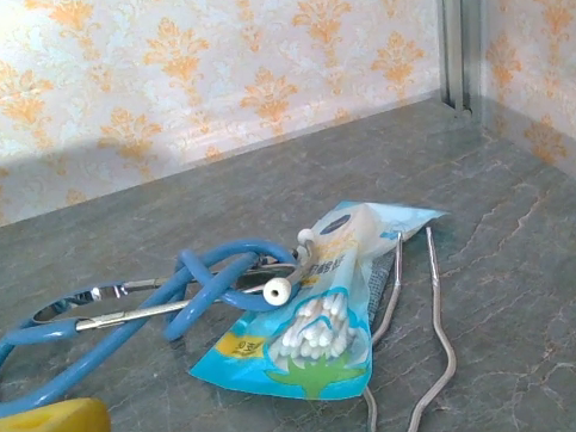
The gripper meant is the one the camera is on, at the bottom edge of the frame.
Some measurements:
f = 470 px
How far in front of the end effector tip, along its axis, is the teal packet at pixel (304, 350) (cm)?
10.6 cm.
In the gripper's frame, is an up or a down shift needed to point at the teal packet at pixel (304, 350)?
Move the gripper down.
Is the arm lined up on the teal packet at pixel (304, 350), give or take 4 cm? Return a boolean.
False
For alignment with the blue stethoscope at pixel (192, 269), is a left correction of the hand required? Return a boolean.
True
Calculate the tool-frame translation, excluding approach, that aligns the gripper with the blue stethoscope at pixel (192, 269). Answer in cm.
You'd move 8.1 cm left and 4.5 cm down.
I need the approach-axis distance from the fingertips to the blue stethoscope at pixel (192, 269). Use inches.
5.8 in more.
